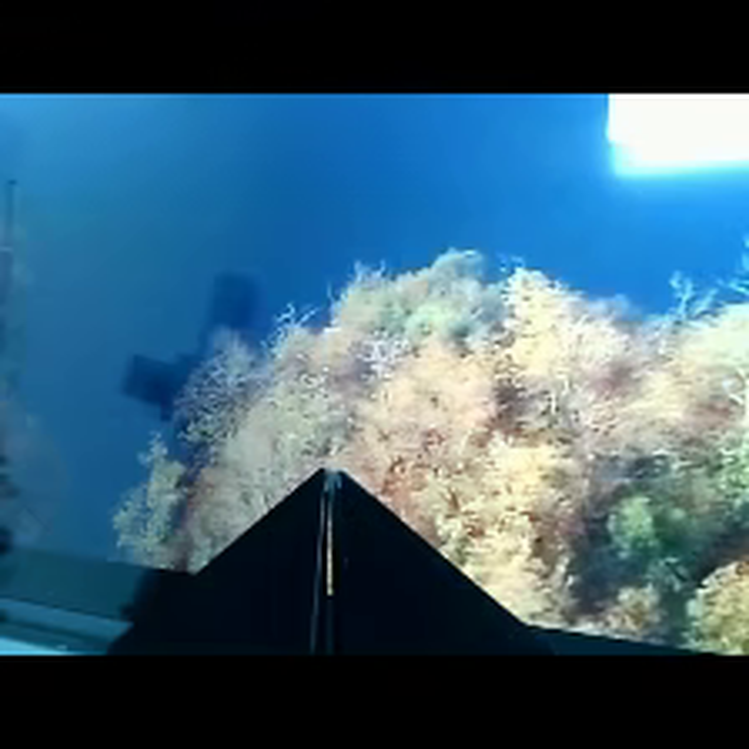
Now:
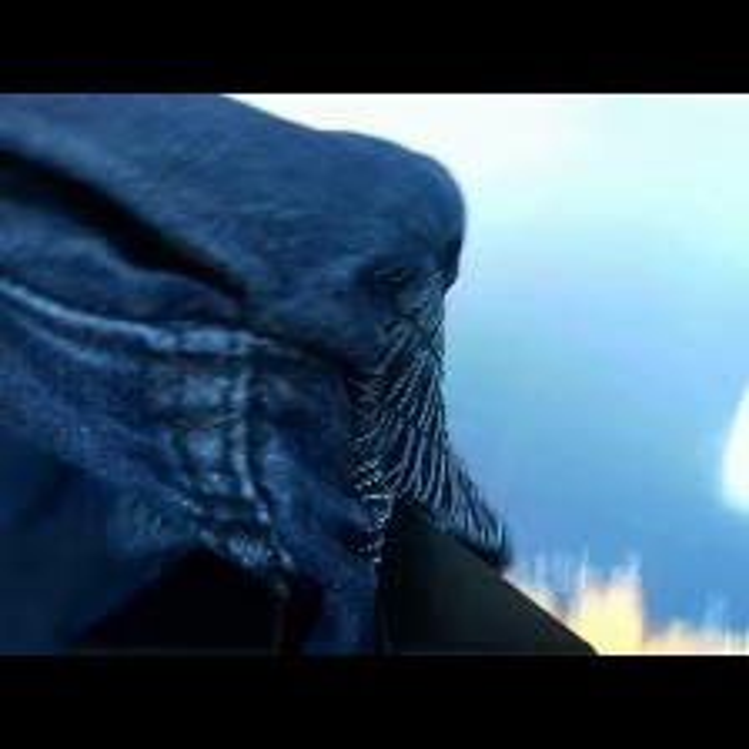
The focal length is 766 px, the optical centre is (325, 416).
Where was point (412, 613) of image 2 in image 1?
on the gripper
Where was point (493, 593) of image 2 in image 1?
on the gripper
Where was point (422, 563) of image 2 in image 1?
on the gripper
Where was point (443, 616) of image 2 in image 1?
on the gripper
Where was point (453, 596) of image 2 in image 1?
on the gripper
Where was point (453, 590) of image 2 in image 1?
on the gripper
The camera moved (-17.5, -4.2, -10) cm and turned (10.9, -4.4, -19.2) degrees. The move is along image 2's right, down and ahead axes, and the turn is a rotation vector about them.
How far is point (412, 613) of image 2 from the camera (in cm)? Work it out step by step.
Same point in image 1: it moves with the camera, so can't triangulate
Depth ≈ 10.9 cm
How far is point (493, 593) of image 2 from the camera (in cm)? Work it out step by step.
Same point in image 1: it moves with the camera, so can't triangulate
Depth ≈ 11.0 cm
